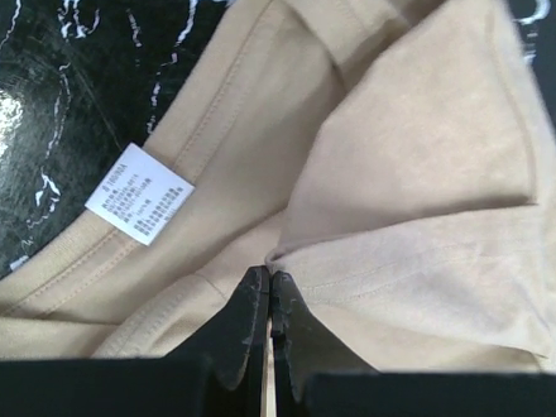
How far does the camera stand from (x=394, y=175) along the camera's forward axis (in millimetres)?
218

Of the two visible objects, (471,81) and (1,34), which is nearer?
(1,34)

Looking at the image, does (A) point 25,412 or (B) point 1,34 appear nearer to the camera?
(A) point 25,412

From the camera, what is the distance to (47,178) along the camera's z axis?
0.19 metres

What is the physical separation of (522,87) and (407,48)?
0.205 feet

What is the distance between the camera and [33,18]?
0.569 ft

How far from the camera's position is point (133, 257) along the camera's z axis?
0.20 metres

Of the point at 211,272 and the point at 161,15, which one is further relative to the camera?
the point at 211,272

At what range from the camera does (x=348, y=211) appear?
0.21 metres

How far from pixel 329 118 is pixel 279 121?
0.02 m

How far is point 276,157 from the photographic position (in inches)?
8.27

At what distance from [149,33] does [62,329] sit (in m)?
0.12

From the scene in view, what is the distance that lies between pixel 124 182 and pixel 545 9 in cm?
22.3

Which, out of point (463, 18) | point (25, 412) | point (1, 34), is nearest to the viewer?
point (25, 412)

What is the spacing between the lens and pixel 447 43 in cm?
20.4

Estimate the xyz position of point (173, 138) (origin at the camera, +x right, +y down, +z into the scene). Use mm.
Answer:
(-42, -28, 197)

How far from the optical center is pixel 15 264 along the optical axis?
0.628 feet

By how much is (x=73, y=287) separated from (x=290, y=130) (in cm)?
10.9

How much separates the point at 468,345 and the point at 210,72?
192mm

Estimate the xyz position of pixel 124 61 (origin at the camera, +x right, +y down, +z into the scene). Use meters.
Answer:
(-0.058, -0.056, 0.187)

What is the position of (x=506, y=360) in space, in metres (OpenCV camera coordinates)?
(0.129, 0.086, 0.276)

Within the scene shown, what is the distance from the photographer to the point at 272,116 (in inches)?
8.09

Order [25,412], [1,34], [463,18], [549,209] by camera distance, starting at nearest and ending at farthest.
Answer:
[25,412], [1,34], [463,18], [549,209]
